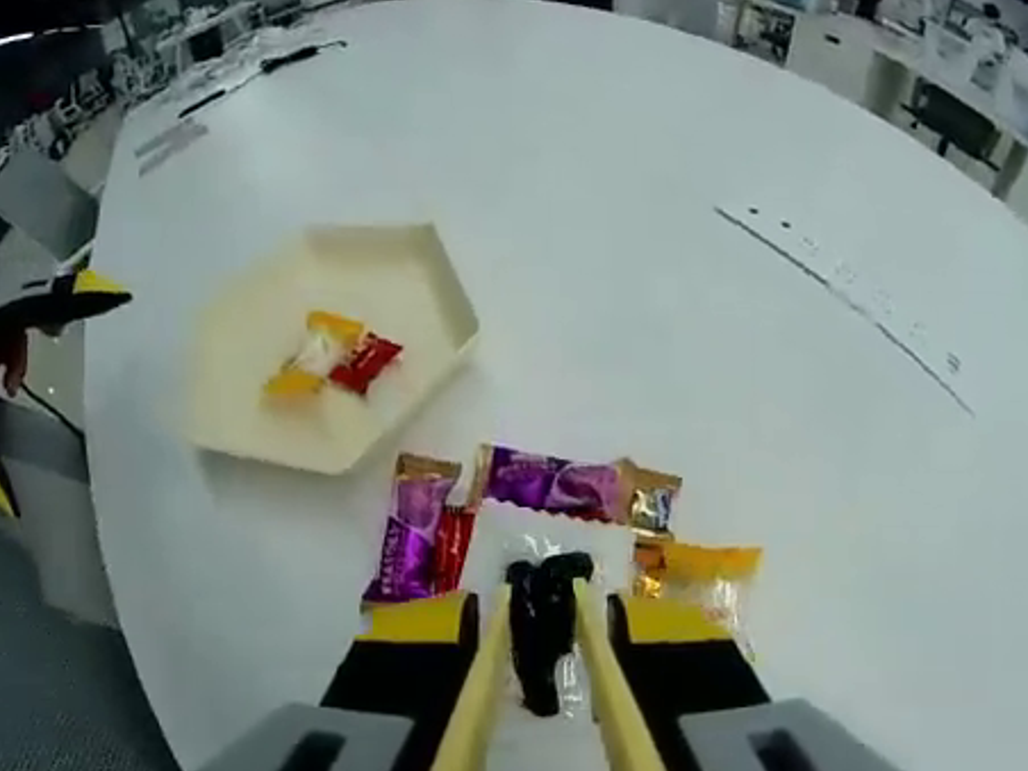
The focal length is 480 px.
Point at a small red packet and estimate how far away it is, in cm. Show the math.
Position in the image: (367, 365)
Edges: (343, 387), (390, 340)
Apparent size = sqrt((390 - 343)^2 + (387 - 340)^2) = 66 px
Real size: about 4.2 cm
Distance from the camera = focal length * real size / apparent size = 480 * 4.2 / 66 = 30.5 cm
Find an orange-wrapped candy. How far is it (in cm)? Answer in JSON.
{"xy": [308, 365], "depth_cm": 27.3}
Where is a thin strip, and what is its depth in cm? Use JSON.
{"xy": [851, 285], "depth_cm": 34.8}
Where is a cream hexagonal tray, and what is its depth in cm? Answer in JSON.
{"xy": [424, 271], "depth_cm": 33.3}
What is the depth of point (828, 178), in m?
0.456
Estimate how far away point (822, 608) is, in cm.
20.6
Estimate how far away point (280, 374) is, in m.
0.266
